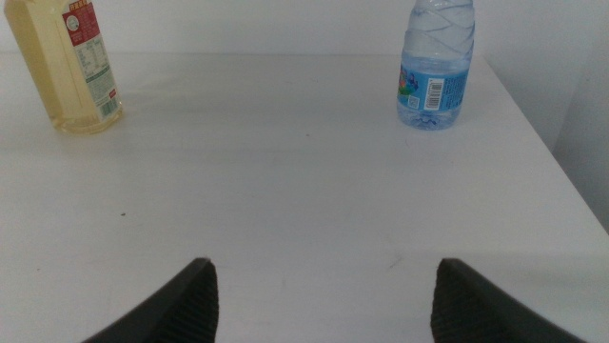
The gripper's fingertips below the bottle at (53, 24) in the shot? yes
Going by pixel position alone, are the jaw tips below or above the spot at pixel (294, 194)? below
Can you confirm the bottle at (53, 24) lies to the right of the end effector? no
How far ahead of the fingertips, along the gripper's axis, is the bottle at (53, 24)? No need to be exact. 30cm
